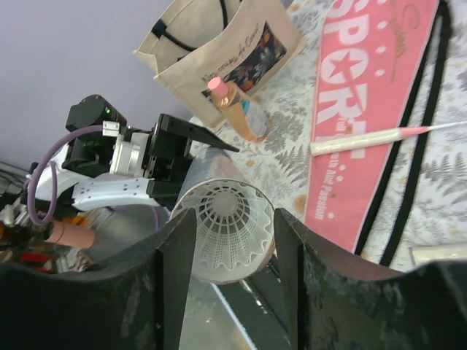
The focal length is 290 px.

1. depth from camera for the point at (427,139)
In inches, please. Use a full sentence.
The camera is separated from the point at (427,139) by 20.2 inches.
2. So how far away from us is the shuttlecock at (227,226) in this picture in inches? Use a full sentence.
The estimated depth of the shuttlecock at (227,226) from the camera is 7.8 inches.
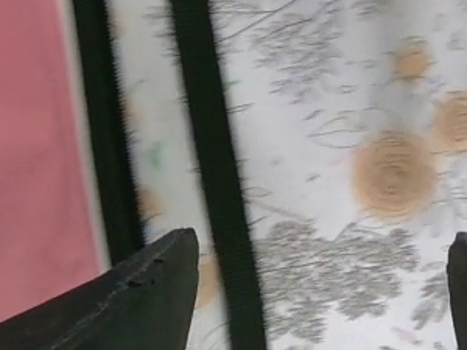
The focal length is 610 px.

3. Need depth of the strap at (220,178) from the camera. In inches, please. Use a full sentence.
From the viewpoint of this photo, the strap at (220,178) is 10.6 inches away.
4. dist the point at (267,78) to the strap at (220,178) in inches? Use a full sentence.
The point at (267,78) and the strap at (220,178) are 1.9 inches apart.
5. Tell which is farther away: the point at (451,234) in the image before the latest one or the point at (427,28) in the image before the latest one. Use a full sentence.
Ranking the point at (451,234) in the image before the latest one and the point at (427,28) in the image before the latest one by depth, the farther comes out as the point at (427,28) in the image before the latest one.
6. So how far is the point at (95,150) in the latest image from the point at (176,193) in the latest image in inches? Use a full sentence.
Taking depth into account, the point at (95,150) in the latest image and the point at (176,193) in the latest image are 1.5 inches apart.
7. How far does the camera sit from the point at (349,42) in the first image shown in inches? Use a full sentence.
The range from the camera to the point at (349,42) in the first image shown is 25.8 inches.
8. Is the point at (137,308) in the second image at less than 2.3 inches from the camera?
no
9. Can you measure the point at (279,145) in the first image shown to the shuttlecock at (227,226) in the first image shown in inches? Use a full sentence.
The point at (279,145) in the first image shown and the shuttlecock at (227,226) in the first image shown are 19.9 inches apart.
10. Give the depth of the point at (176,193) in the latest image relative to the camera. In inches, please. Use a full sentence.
The estimated depth of the point at (176,193) in the latest image from the camera is 10.5 inches.
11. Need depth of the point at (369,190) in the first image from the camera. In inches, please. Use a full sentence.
From the lens, the point at (369,190) in the first image is about 20.5 inches away.
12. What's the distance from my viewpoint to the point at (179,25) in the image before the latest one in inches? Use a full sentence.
The point at (179,25) in the image before the latest one lies at roughly 27.5 inches from the camera.
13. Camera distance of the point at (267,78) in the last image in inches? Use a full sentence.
The z-distance from the camera to the point at (267,78) in the last image is 10.5 inches.
